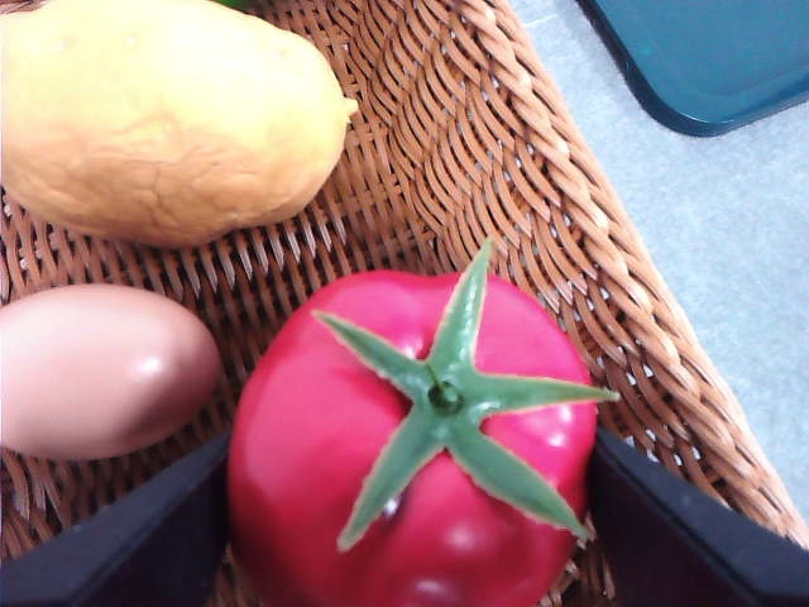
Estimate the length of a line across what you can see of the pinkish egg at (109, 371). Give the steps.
Actual size ≈ 4.3 cm
Endpoints: (109, 285), (109, 457)
Size in the image = 457 − 285 = 172 px
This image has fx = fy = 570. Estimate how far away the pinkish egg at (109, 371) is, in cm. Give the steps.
Depth = focal length × actual size ÷ size in the image = 570 × 4.3 ÷ 172 = 14.2 cm
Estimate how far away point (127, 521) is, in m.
0.085
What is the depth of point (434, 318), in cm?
10.9
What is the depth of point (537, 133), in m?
0.144
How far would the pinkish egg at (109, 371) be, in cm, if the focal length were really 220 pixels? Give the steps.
Depth = focal length × actual size ÷ size in the image = 220 × 4.3 ÷ 172 = 5.5 cm
